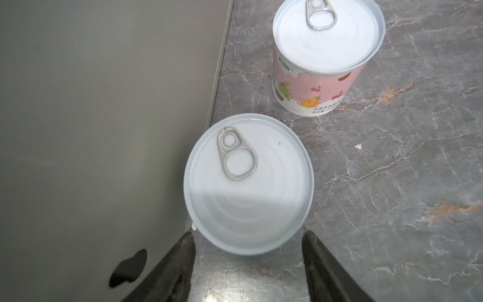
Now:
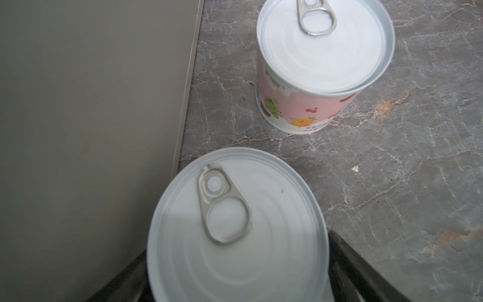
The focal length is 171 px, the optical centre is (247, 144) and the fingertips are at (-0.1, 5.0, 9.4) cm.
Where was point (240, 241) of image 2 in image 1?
[248, 177]
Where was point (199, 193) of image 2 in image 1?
[219, 146]
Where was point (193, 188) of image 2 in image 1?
[214, 143]
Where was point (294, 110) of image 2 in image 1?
[302, 90]
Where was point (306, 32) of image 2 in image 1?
[311, 27]
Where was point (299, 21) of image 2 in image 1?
[307, 19]
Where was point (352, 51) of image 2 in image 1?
[349, 40]
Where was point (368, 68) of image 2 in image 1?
[363, 51]
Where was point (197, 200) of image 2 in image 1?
[217, 151]
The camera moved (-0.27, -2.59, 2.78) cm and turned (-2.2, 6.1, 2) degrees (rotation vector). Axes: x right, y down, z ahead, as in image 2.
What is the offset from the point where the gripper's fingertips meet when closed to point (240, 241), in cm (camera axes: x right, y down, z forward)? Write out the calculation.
Match in image 1: (248, 177)
Lens distortion: small
With the camera's turn undone = (248, 177) rotated by (2.2, -6.1, -2) degrees = (231, 171)
Shift in y = 171 - 241 = -70 px
Pixels from centre = 171 - 144 = 27 px
Depth = (focal length * move down - pixels from centre * move ahead) / shift = (171 * (-2.59) - 27 * 2.78) / (-70) = (-442.89 - 75.06) / (-70) = -517.95 / (-70) = 7.4 cm
Right of the camera: about -0.3 cm
Down from the camera: about 3.9 cm
From the fingertips = (right, down, depth) - fingertips = (-0.3, 3.9, 7.4) - (-0.1, 5.0, 9.4) = (-0.2, -1.1, -2.0) cm
Between the fingers? no
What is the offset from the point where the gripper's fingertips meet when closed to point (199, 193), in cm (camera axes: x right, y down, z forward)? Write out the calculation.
Match in image 1: (219, 146)
Lens distortion: small
With the camera's turn undone = (219, 146) rotated by (2.2, -6.1, -2) degrees = (200, 141)
Shift in y = 141 - 193 = -52 px
Pixels from centre = 141 - 144 = -3 px
Depth = (focal length * move down - pixels from centre * move ahead) / shift = (171 * (-2.59) - (-3) * 2.78) / (-52) = (-442.89 - (-8.34)) / (-52) = -434.55 / (-52) = 8.4 cm
Right of the camera: about -2.4 cm
Down from the camera: about 2.2 cm
From the fingertips = (right, down, depth) - fingertips = (-2.4, 2.2, 8.4) - (-0.1, 5.0, 9.4) = (-2.3, -2.8, -1.0) cm
Between the fingers? no
